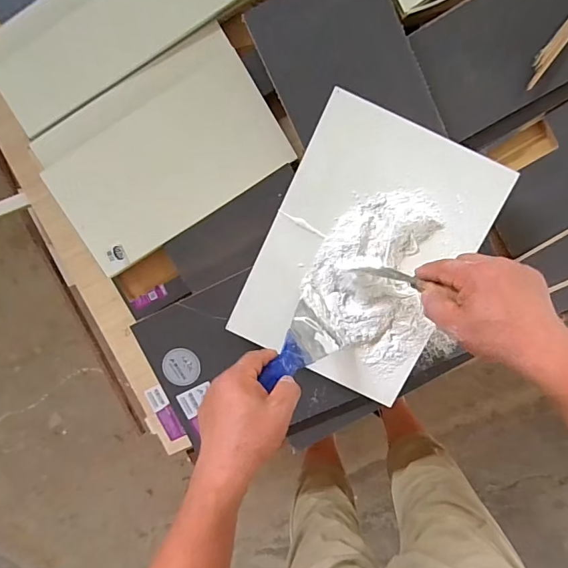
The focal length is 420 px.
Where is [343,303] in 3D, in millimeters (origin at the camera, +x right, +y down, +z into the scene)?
(82, 27, 572)

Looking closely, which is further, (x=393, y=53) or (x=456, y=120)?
(x=456, y=120)

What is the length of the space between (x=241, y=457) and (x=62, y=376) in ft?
3.38

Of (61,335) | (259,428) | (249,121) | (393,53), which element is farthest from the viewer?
(61,335)

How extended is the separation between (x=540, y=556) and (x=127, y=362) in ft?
4.32

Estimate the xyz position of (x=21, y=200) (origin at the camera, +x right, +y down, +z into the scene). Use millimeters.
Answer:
(-470, -148, 746)

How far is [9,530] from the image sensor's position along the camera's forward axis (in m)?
1.20

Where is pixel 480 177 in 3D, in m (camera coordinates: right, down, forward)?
(0.254, -0.137, 0.542)

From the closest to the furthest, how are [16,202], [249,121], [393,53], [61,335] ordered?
[393,53] → [249,121] → [16,202] → [61,335]

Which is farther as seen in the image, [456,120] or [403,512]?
[403,512]

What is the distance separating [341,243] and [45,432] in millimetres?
1106

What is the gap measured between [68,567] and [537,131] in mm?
1589

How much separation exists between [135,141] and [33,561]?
1.33 m

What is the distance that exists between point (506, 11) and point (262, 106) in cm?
34.8

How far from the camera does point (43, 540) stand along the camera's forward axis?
1.21m

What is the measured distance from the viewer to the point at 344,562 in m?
0.61

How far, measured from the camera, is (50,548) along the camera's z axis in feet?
3.93

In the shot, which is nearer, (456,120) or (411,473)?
(456,120)

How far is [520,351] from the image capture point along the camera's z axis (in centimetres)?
33.6

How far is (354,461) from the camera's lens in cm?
118.2

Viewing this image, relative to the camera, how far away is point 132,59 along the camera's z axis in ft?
2.14

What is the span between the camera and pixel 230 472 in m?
0.35

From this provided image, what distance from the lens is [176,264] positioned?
2.121ft
